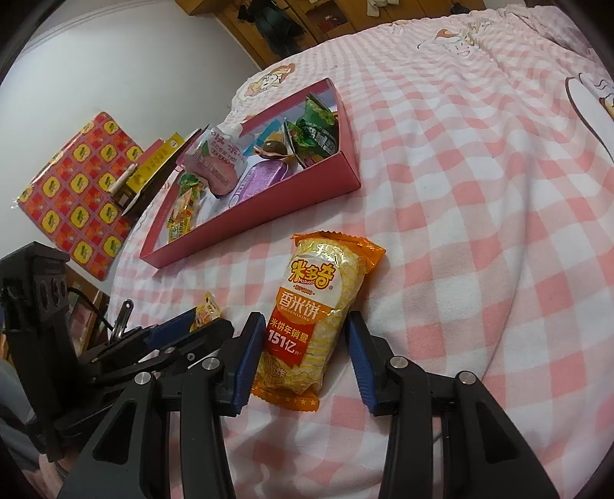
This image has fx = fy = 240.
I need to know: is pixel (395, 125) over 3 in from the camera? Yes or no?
yes

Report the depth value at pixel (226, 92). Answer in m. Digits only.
2.008

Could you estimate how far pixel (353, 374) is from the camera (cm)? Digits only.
9.6

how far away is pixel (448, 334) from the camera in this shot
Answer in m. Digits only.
0.080

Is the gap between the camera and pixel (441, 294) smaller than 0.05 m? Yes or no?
no

